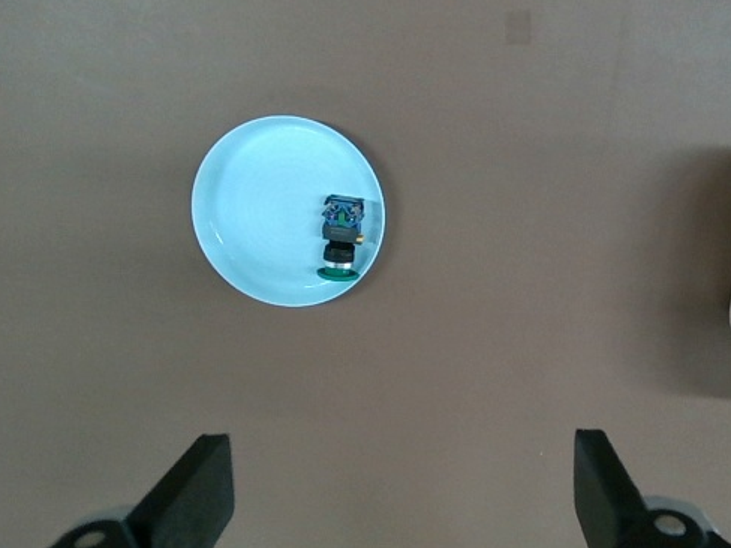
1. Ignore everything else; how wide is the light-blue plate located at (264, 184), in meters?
Around 0.184 m, I'd say.
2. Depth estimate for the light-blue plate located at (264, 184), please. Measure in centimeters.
Around 56.0 cm.
